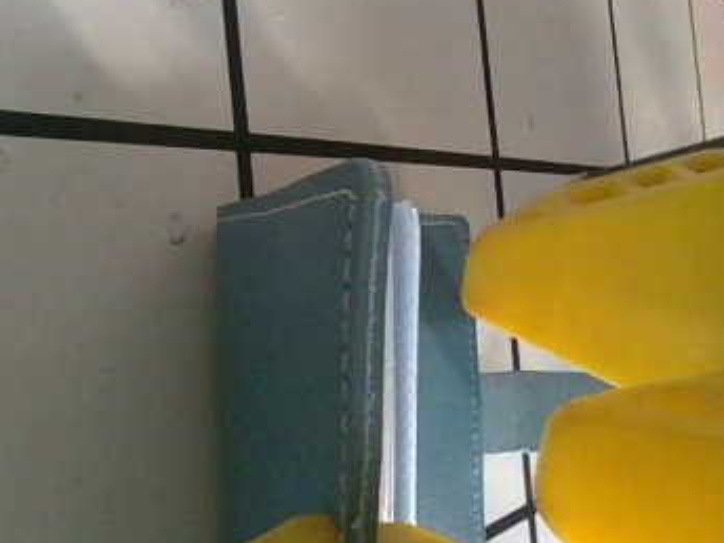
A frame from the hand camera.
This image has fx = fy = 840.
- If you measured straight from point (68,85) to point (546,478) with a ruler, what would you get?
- 9.6cm
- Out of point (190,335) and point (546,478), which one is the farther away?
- point (190,335)
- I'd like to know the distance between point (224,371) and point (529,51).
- 16.3cm
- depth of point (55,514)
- 12.7cm
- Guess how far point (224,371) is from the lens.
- 15.1cm
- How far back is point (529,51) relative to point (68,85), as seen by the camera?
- 12.9cm
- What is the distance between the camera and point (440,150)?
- 22.0cm
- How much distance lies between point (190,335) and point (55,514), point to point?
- 3.9cm
